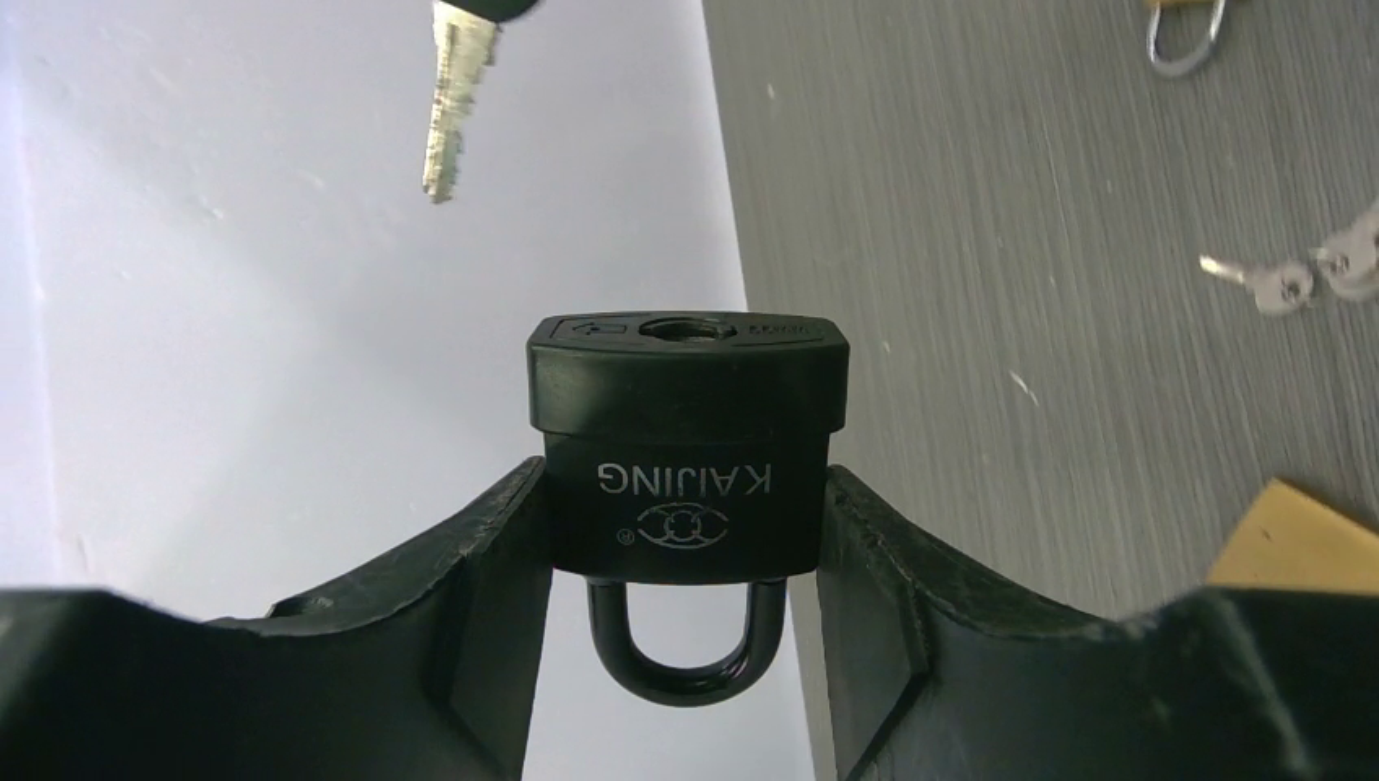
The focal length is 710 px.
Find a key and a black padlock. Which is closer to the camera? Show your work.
Key: at (1280, 285), depth ≈ 26.8 cm
Black padlock: at (687, 399), depth ≈ 11.7 cm
Depths: 11.7 < 26.8
Answer: black padlock
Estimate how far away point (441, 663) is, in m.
0.079
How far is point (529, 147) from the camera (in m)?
0.661
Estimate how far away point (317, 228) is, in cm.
60.1
